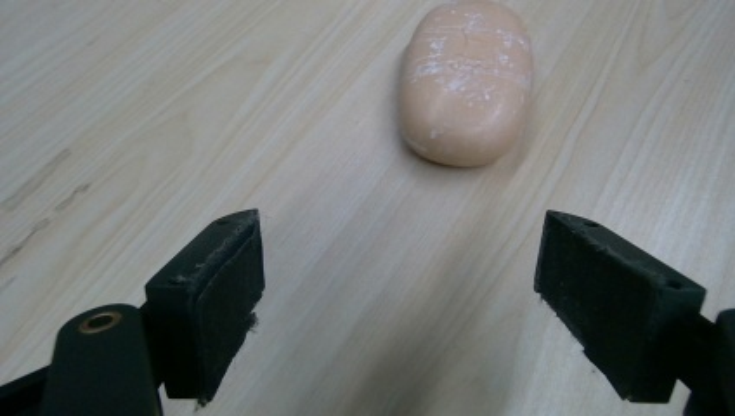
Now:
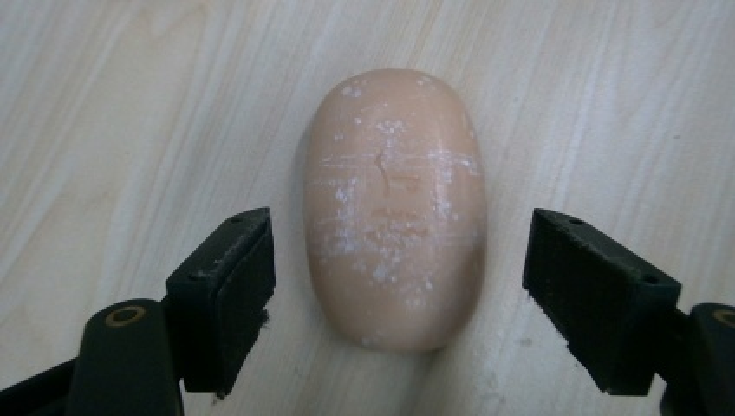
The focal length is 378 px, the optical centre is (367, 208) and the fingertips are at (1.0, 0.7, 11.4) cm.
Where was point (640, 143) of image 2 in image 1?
[656, 81]
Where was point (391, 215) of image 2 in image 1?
[467, 56]
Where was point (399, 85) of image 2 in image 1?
[482, 2]
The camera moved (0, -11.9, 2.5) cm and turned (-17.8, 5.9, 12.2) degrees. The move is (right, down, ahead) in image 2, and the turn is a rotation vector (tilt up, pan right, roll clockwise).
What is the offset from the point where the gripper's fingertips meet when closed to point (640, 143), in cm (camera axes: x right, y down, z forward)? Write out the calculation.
Match in image 1: (656, 81)
Lens distortion: small
Corrected for the turn = (656, 81) rotated by (17.8, -5.9, -12.2) degrees = (598, -120)
Disparity in y = -120 − 143 = -263 px
Pixels from centre = -120 − 208 = -328 px
Depth = (focal length × move down − pixels from centre × move ahead) / disparity = (378 × (-11.9) − (-328) × 2.5) / (-263) = (-4498.2 − (-820)) / (-263) = -3678.2 / (-263) = 14.0 cm
Right of the camera = (x − centre x) × depth / focal length = (640 − 367) × 14.0 / 378 = 10.1 cm
Down from the camera = (y − centre y) × depth / focal length = (143 − 208) × 14.0 / 378 = -2.4 cm
From the fingertips = (right, down, depth) − fingertips = (10.1, -2.4, 14.0) − (1.0, 0.7, 11.4) = (9.1, -3.1, 2.6) cm
Between the fingers? no
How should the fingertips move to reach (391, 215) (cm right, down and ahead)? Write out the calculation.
Match in image 1: (467, 56)
Lens distortion: small
Corrected for the turn = (467, 56) rotated by (17.8, -5.9, -12.2) degrees = (388, -119)
Disparity in y = -119 − 215 = -334 px
Pixels from centre = -119 − 208 = -327 px
Depth = (focal length × move down − pixels from centre × move ahead) / disparity = (378 × (-11.9) − (-327) × 2.5) / (-334) = (-4498.2 − (-817.5)) / (-334) = -3680.7 / (-334) = 11.0 cm
Right of the camera = (x − centre x) × depth / focal length = (391 − 367) × 11.0 / 378 = 0.7 cm
Down from the camera = (y − centre y) × depth / focal length = (215 − 208) × 11.0 / 378 = 0.2 cm
From the fingertips = (right, down, depth) − fingertips = (0.7, 0.2, 11.0) − (1.0, 0.7, 11.4) = (-0.3, -0.5, -0.4) cm
Between the fingers? yes
